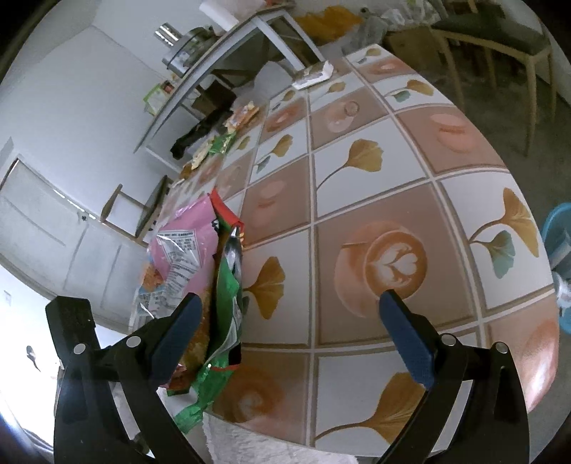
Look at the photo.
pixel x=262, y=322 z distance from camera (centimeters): 17.7
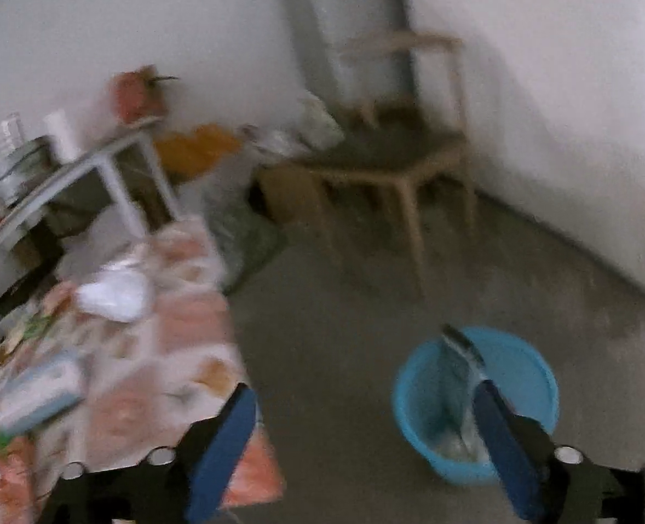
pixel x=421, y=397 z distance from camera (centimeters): 50.9
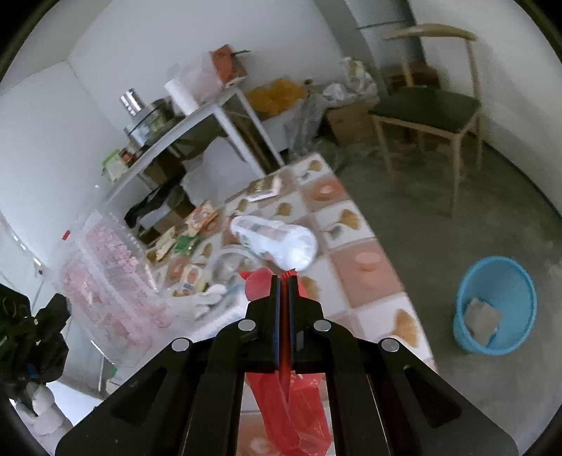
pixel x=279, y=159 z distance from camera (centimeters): 145.9
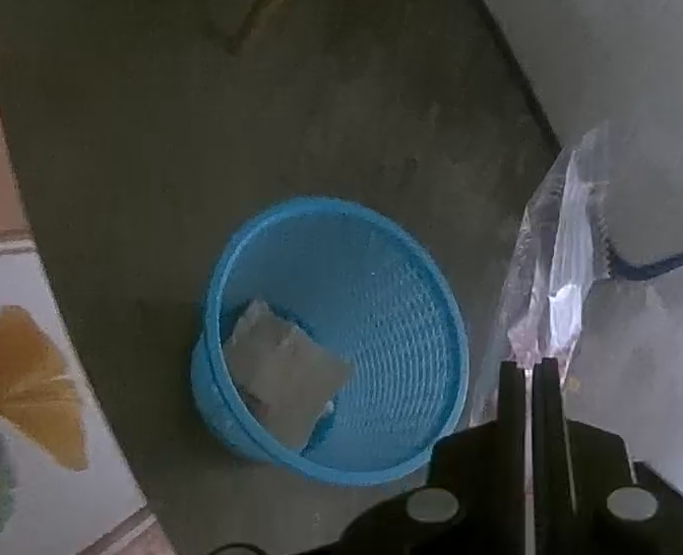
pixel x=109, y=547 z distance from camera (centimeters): 16.4
